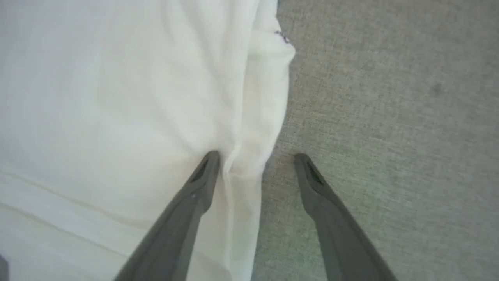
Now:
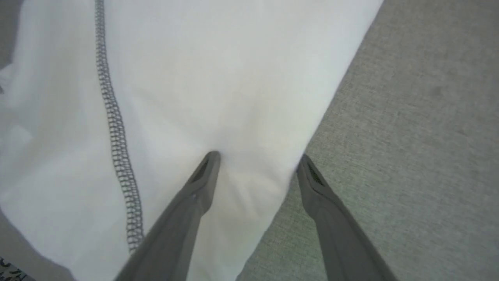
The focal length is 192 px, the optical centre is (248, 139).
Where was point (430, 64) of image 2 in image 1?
[342, 59]
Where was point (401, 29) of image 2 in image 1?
[307, 19]
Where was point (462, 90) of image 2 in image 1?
[379, 87]
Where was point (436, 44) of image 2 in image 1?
[350, 33]
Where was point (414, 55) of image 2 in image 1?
[323, 50]
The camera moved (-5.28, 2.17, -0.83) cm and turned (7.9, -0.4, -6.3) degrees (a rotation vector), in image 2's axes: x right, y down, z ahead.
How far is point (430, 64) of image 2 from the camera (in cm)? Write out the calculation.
Match in image 1: (342, 59)
Lens distortion: too large to triangulate
Depth by eye ≈ 10.3 cm
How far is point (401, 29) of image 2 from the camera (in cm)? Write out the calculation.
Match in image 1: (307, 19)
Lens distortion: too large to triangulate
Depth by eye ≈ 10.6 cm
